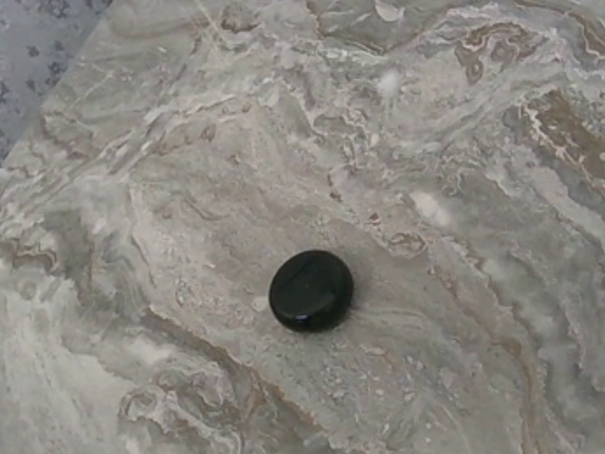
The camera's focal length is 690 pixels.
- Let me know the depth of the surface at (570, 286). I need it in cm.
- Maybe 33.6 cm.
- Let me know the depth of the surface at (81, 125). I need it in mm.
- The camera is 615 mm from the surface at (81, 125).
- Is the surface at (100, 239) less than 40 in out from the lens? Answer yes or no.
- yes
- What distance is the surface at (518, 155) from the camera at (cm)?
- Close to 39.2 cm.
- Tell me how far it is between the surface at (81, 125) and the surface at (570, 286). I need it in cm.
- Somewhere around 44.7 cm.
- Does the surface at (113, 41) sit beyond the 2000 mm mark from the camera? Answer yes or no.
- no
